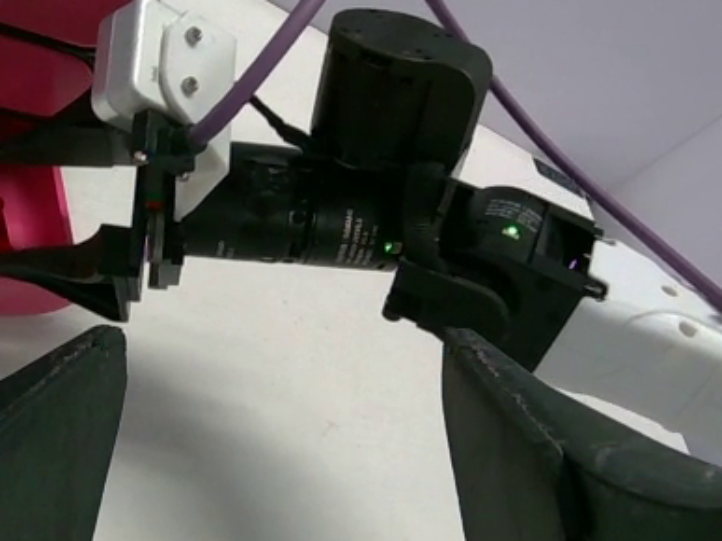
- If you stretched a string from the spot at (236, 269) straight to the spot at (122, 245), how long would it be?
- roughly 263 millimetres
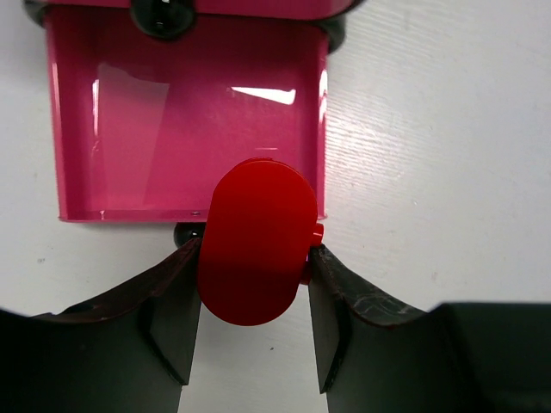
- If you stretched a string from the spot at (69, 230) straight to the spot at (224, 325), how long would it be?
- roughly 139 millimetres
